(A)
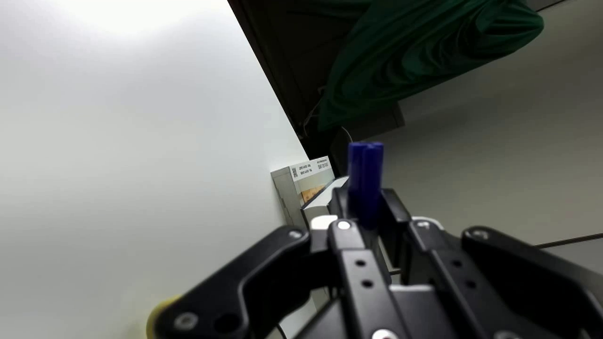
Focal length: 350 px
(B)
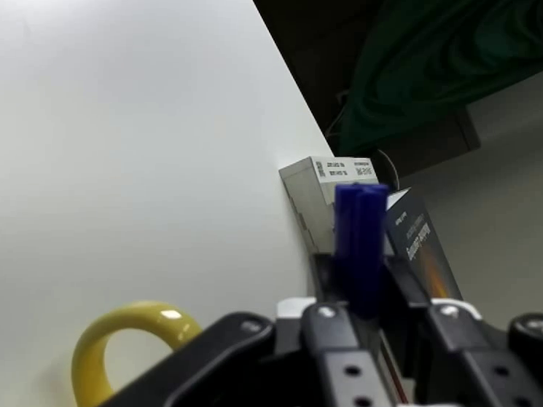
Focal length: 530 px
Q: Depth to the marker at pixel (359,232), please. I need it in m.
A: 0.15 metres
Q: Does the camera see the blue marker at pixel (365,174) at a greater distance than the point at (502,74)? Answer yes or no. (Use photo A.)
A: No
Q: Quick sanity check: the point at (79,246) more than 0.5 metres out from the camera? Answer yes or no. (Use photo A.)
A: No
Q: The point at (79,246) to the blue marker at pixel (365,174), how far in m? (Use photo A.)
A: 0.21 metres
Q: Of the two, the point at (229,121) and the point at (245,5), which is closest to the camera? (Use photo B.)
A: The point at (229,121)
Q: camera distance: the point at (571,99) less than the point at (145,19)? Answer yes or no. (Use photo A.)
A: No
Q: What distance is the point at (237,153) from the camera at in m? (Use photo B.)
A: 0.43 metres
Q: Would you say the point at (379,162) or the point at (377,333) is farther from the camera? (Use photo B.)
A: The point at (379,162)
